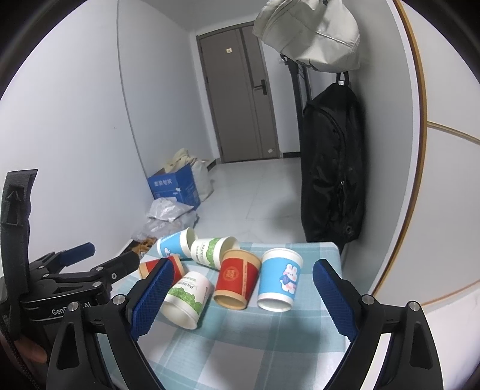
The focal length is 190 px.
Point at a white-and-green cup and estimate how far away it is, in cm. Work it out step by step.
Location: (207, 252)
Edges: (214, 238), (216, 269)
Apparent span = sqrt((216 - 214)^2 + (269 - 238)^2) = 31 px
Actual span: about 6.1 cm
Distance = focal length * actual span / apparent span = 190 * 6.1 / 31 = 37.4 cm
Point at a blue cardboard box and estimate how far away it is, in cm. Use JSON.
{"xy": [177, 184], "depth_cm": 132.3}
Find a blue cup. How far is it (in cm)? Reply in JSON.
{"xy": [282, 264], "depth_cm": 26.8}
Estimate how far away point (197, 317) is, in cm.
23.9
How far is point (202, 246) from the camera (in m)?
0.355
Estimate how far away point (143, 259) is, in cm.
42.5
